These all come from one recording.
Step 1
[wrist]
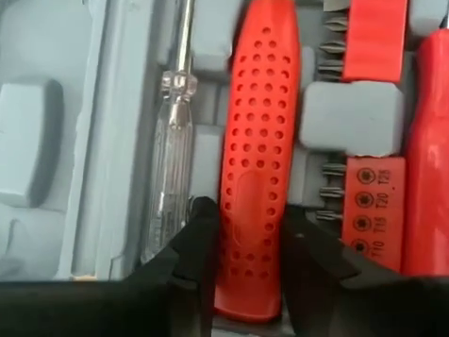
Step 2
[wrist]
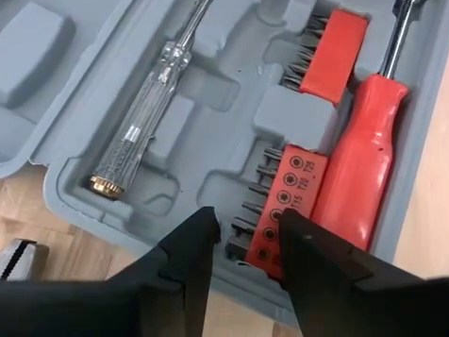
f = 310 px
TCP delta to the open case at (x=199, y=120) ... left by 1.9 cm; up by 3.1 cm; forward by 3.2 cm
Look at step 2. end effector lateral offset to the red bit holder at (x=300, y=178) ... right by 1.8 cm
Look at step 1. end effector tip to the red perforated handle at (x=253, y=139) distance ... 3.3 cm
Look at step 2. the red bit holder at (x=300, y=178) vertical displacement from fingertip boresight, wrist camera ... up by 1.4 cm
